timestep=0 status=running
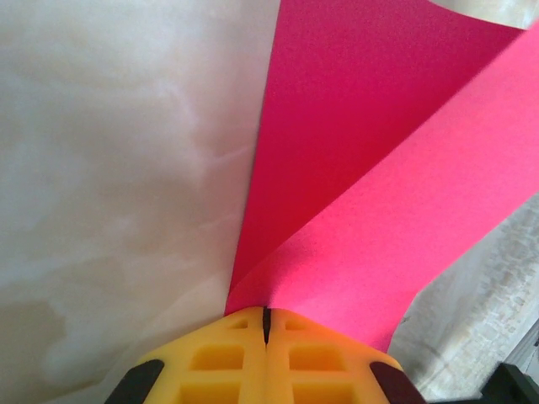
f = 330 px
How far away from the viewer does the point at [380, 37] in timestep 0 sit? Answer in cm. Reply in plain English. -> The distance between the camera and the point at [380, 37] in timestep 0 comes out to 7.9 cm.
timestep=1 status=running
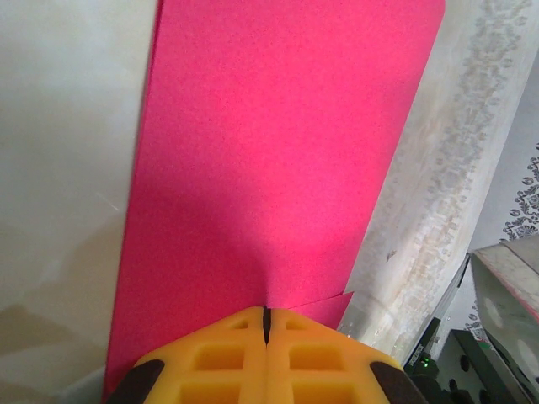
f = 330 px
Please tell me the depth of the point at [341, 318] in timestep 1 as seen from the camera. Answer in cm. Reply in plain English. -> The distance between the lens and the point at [341, 318] in timestep 1 is 15.3 cm.
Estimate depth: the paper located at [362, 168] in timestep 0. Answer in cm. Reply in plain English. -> The paper located at [362, 168] in timestep 0 appears at a camera distance of 9.1 cm.
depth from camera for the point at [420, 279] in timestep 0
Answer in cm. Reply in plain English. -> The point at [420, 279] in timestep 0 has a depth from the camera of 14.2 cm.
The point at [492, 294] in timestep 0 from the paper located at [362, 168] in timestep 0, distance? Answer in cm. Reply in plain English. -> The point at [492, 294] in timestep 0 and the paper located at [362, 168] in timestep 0 sit about 23.9 cm from each other.
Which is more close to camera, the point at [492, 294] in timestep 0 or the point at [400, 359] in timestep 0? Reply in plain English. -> Comparing how far the point at [492, 294] in timestep 0 and the point at [400, 359] in timestep 0 are from the camera, the nearer is the point at [400, 359] in timestep 0.
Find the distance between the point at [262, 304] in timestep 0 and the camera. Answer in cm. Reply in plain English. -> In camera coordinates, the point at [262, 304] in timestep 0 has a depth of 9.2 cm.
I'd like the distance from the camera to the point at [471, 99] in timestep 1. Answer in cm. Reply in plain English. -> Looking through the camera, the point at [471, 99] in timestep 1 is about 22.4 cm away.
